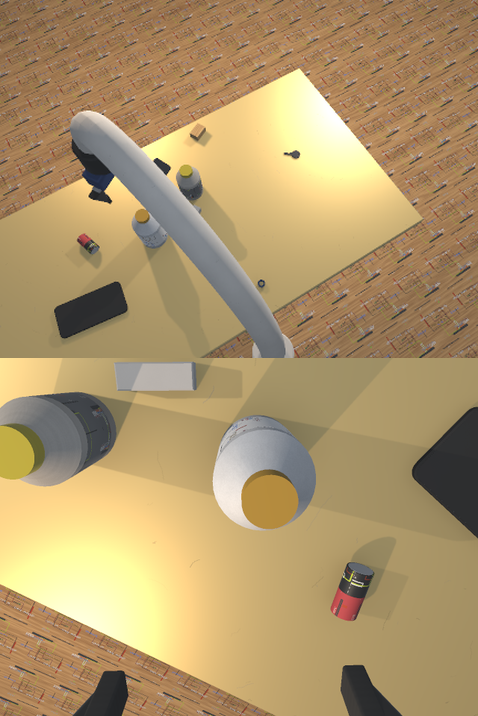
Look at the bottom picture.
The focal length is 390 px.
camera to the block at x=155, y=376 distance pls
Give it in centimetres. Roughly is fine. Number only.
29
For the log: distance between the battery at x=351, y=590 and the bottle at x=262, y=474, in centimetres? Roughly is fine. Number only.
20
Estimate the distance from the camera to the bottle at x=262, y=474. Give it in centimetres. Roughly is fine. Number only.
20
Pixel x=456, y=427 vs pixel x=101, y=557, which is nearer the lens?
pixel x=456, y=427
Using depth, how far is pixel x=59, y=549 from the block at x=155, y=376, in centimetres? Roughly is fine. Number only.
19
